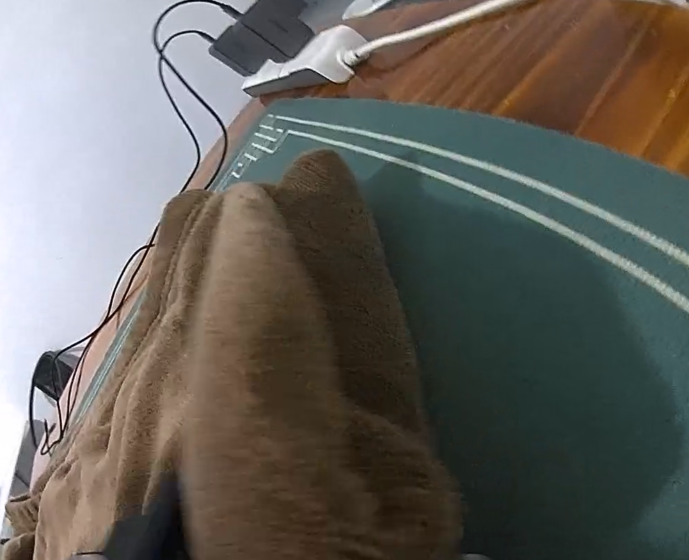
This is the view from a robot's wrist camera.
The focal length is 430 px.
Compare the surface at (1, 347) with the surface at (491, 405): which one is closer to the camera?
The surface at (491, 405).
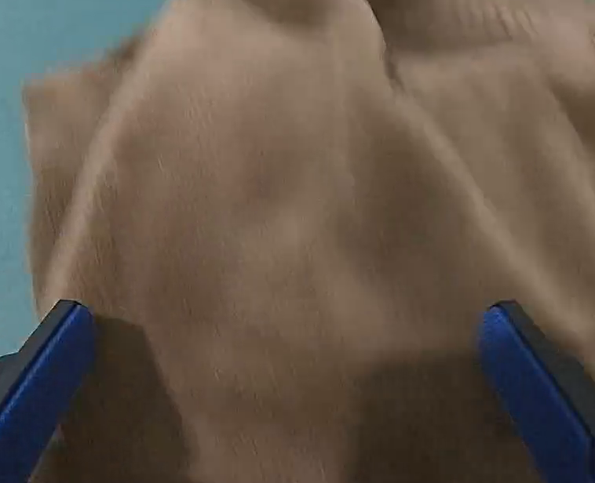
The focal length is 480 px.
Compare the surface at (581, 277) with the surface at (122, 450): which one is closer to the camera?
The surface at (122, 450).
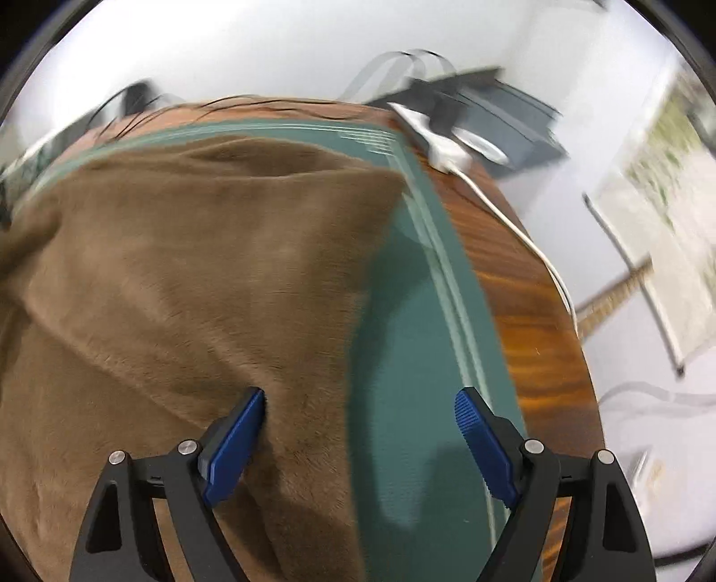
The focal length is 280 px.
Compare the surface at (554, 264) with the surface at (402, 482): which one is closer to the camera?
The surface at (402, 482).
